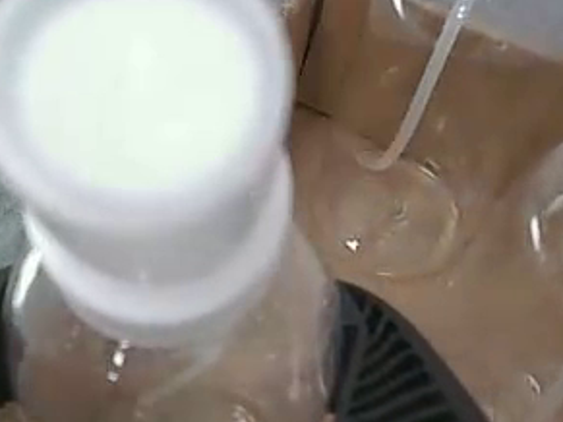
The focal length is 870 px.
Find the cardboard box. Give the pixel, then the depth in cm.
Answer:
[370, 68], 23.5 cm

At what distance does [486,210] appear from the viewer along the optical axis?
25.1 centimetres

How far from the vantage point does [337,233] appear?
0.24m

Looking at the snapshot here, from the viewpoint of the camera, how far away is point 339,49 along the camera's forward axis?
23.7 cm

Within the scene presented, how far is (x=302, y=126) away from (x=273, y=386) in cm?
15.4

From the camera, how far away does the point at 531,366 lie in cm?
22.7

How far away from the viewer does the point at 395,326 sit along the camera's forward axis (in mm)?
117

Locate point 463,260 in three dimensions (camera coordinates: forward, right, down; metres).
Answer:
(0.243, 0.048, 0.013)

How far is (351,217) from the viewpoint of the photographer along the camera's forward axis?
243 mm

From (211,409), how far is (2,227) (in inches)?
5.29

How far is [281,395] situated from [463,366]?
123mm

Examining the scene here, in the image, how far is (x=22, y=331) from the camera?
11.1 cm

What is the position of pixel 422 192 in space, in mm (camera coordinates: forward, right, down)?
(248, 39, -5)

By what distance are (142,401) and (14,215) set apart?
0.13 meters

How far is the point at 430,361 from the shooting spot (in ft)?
0.36

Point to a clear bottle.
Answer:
[153, 318]
